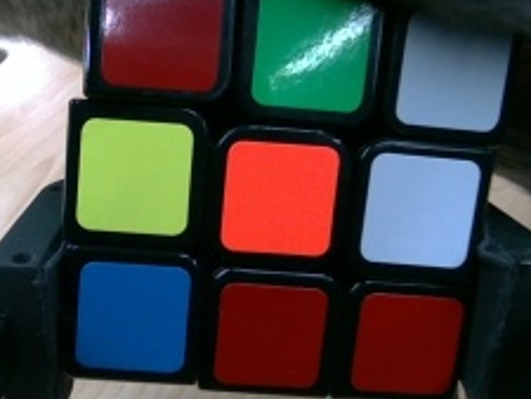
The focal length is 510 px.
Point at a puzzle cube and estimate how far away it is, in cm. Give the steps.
Position in the image: (279, 190)
Endpoints: (68, 156), (480, 225)
Span in pixels = √((480 − 68)² + (225 − 156)²) = 418 px
Physical span ≈ 6.3 cm
Distance = focal length × physical span / span in pixels = 510 × 6.3 / 418 = 7.7 cm
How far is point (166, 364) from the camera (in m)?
0.08
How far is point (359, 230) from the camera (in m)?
0.08
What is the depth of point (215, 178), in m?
0.08
